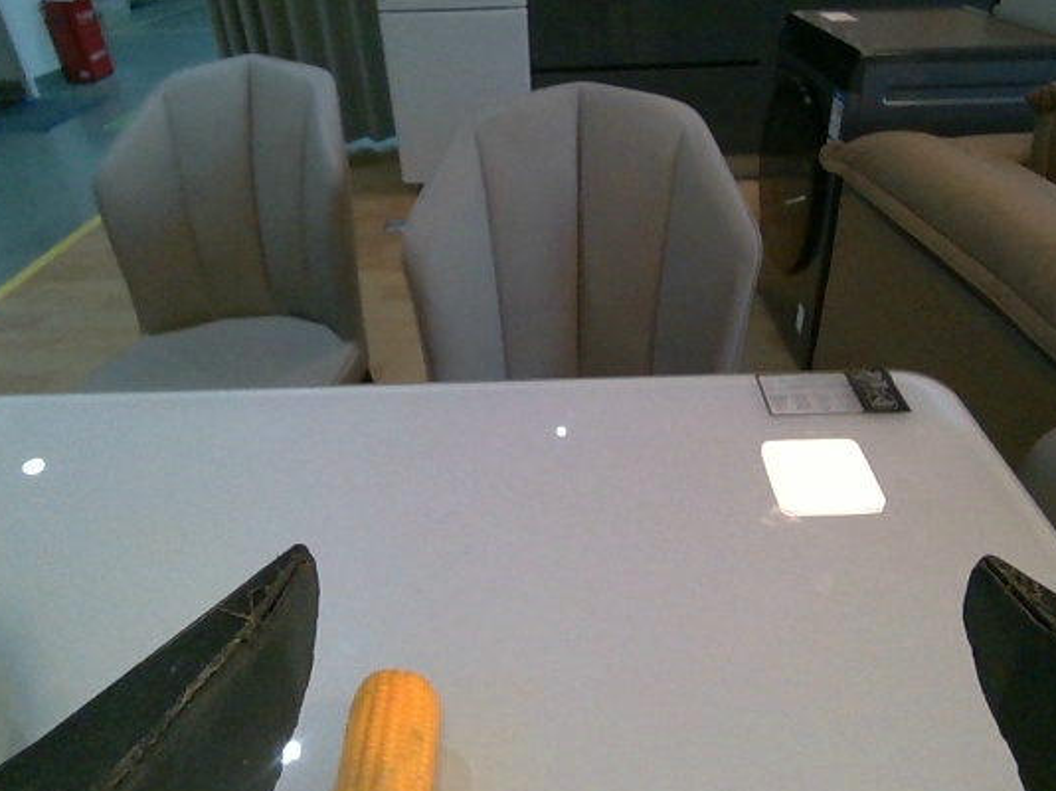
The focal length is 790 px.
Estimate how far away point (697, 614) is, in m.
0.56
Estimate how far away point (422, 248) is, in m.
0.97
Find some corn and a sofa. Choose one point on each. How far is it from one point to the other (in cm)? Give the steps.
Corn: at (382, 768), depth ≈ 38.5 cm
Sofa: at (1011, 295), depth ≈ 117.1 cm
Offset in the image plane ≈ 82.1 cm
Depth offset = 117.1 − 38.5 = 78.6 cm
Distance = √(offset in the image plane² + depth offset²) = √(82.1² + 78.6²) = 113.7 cm
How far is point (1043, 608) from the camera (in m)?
0.09
